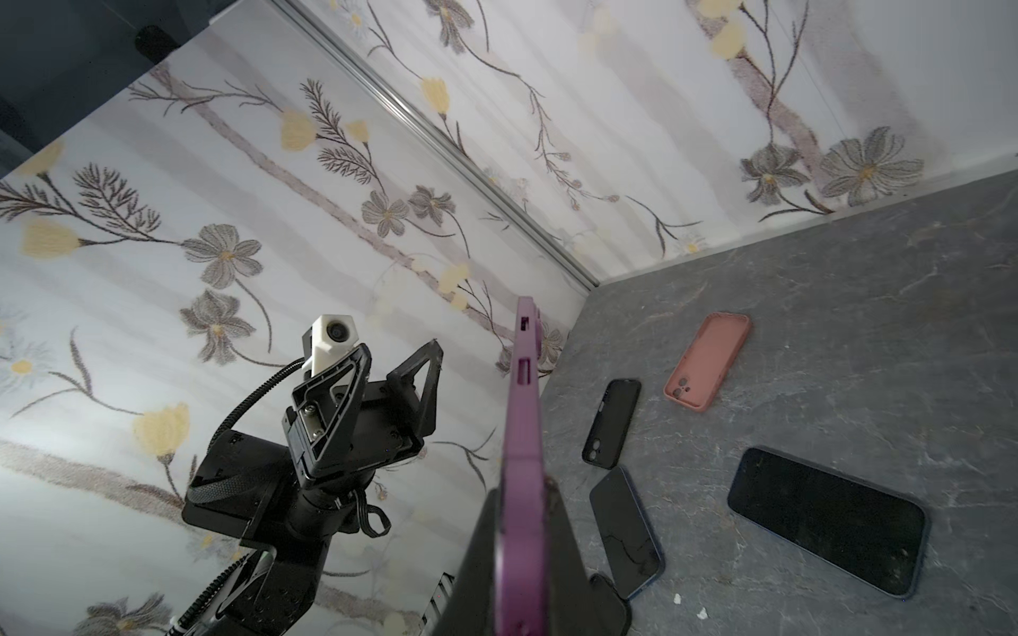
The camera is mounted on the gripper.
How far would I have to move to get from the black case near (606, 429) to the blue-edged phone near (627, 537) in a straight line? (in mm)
170
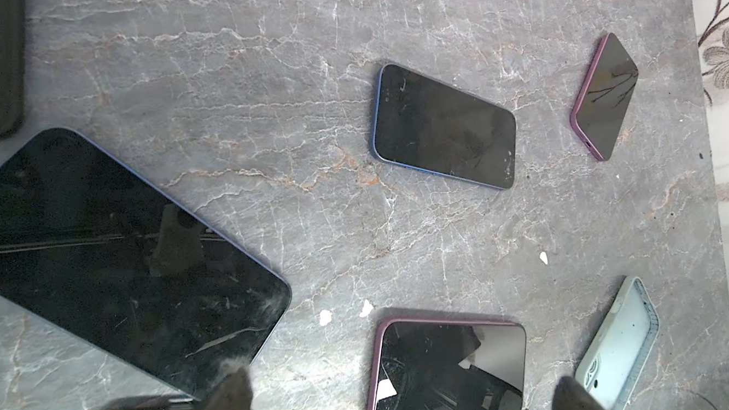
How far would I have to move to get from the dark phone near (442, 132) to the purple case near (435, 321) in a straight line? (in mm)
136
